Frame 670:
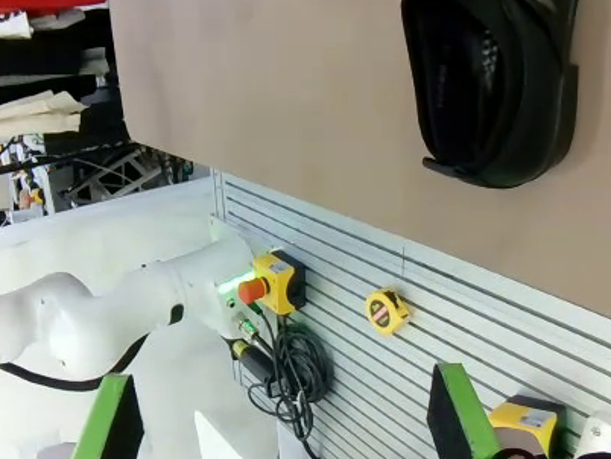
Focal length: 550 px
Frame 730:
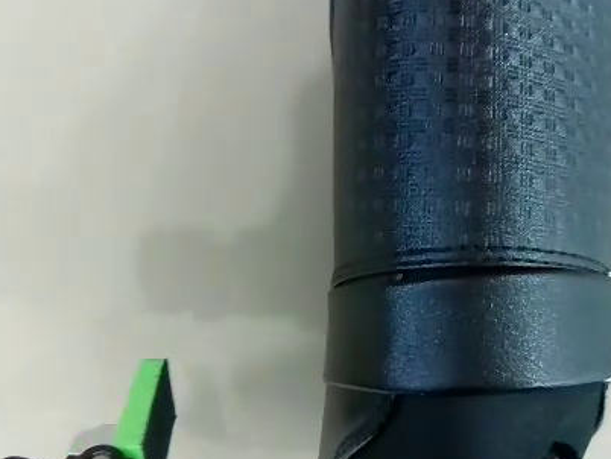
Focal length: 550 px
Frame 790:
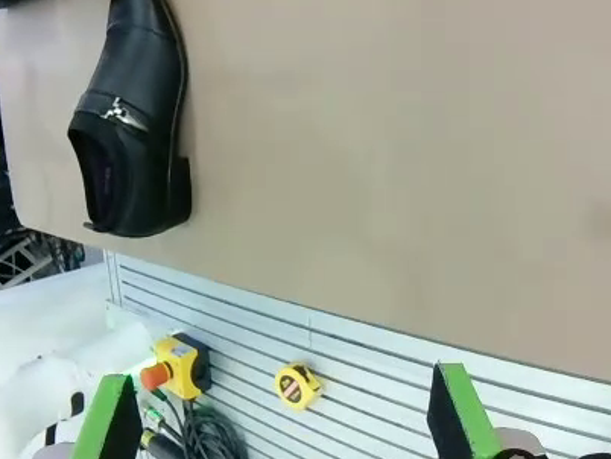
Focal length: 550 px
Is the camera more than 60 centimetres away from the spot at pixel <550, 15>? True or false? false
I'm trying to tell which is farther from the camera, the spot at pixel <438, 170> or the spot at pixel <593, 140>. the spot at pixel <438, 170>
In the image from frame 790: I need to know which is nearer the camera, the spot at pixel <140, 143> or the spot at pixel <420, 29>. the spot at pixel <420, 29>
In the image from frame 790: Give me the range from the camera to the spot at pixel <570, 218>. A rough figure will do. 31 centimetres
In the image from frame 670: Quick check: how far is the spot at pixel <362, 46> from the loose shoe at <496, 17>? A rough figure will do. 21 centimetres
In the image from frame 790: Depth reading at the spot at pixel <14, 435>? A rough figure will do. 72 centimetres
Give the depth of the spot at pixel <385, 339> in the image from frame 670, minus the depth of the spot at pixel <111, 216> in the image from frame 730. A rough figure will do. 60 centimetres
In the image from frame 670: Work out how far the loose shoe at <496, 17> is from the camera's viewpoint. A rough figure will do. 26 centimetres
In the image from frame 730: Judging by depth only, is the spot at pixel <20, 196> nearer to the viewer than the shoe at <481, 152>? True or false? false
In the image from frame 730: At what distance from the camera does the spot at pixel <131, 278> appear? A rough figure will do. 18 centimetres
